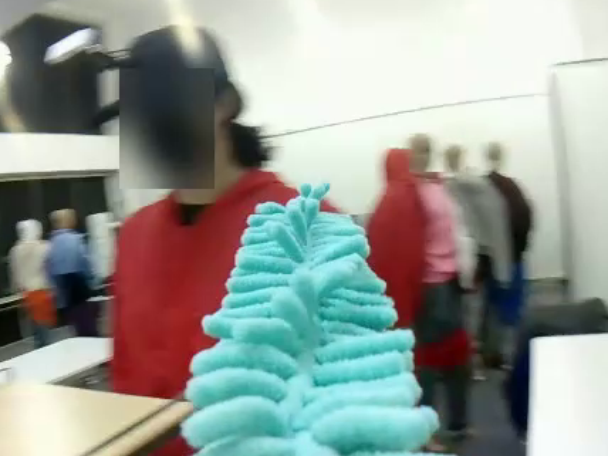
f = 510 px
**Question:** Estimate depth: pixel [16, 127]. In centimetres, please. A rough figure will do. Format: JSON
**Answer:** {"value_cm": 602}

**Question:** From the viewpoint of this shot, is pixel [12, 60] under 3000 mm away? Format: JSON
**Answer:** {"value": false}

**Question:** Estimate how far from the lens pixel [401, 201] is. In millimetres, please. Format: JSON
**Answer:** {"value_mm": 2370}

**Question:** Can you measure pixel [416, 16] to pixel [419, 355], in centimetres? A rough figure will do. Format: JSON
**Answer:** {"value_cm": 433}

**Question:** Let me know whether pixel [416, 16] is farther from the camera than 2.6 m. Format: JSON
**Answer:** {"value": true}

